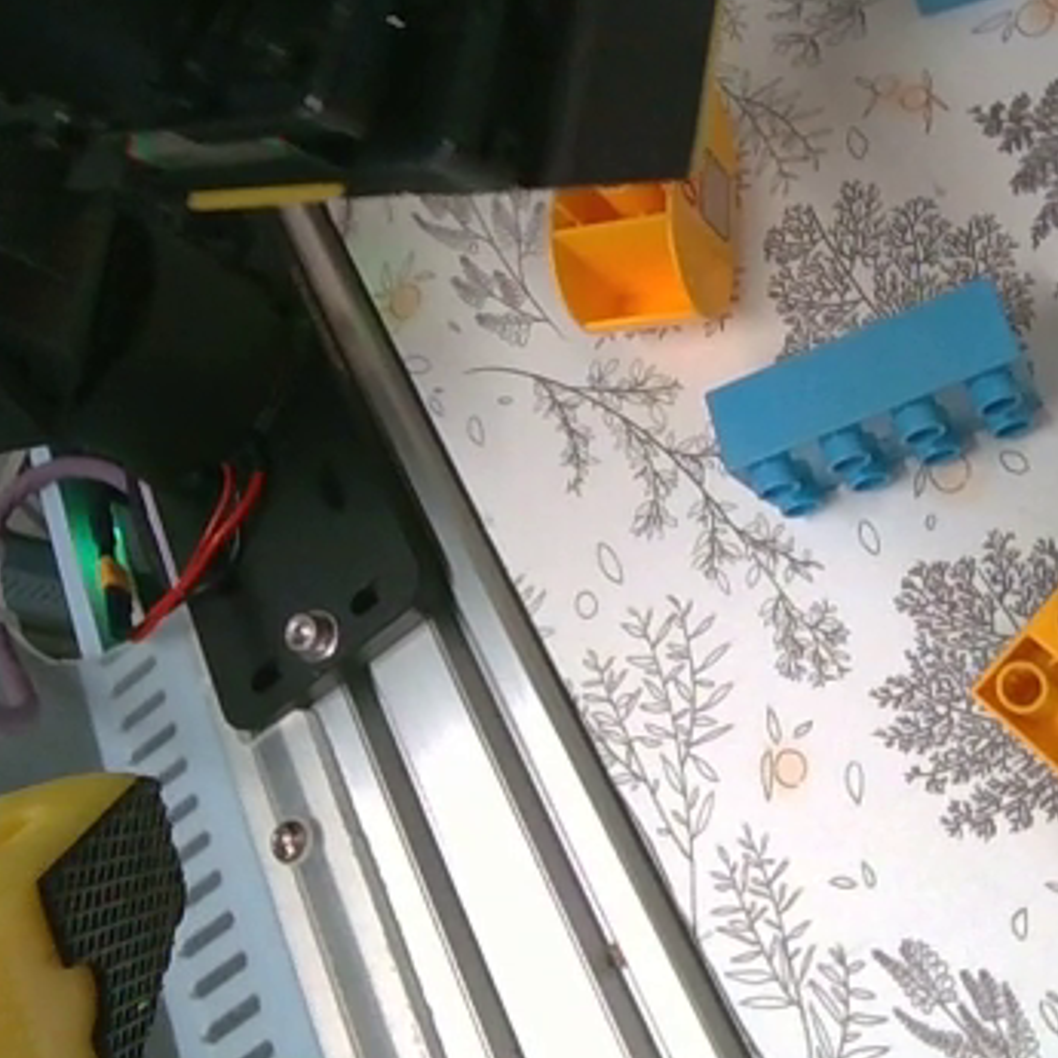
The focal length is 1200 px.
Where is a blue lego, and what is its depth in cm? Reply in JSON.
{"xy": [838, 412], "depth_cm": 24.2}
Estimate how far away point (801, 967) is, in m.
0.239
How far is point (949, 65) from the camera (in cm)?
29.5
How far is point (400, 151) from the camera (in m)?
0.172
